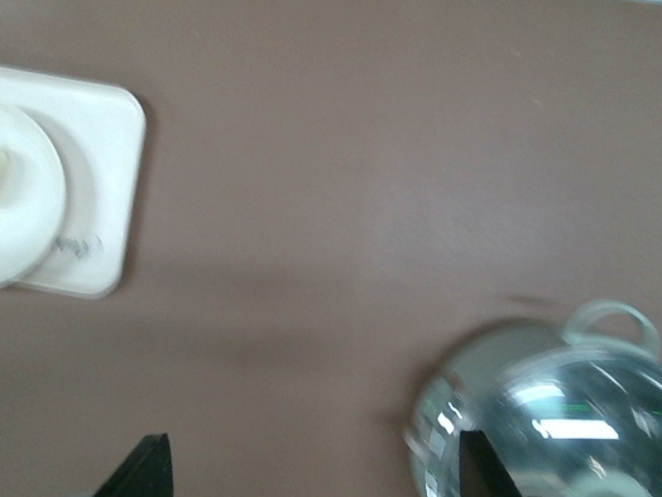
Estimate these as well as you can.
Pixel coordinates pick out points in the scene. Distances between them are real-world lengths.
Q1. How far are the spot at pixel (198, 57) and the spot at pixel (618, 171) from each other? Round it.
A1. The vector from the spot at pixel (198, 57) to the spot at pixel (618, 171) has a length of 18 inches.

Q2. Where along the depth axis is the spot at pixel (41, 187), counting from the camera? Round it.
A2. The camera is separated from the spot at pixel (41, 187) by 21 inches.

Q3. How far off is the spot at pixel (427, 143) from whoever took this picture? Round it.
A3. The camera sees the spot at pixel (427, 143) at a depth of 20 inches.

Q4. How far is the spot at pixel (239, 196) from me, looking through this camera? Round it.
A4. Relative to the camera, the spot at pixel (239, 196) sits at a depth of 21 inches.

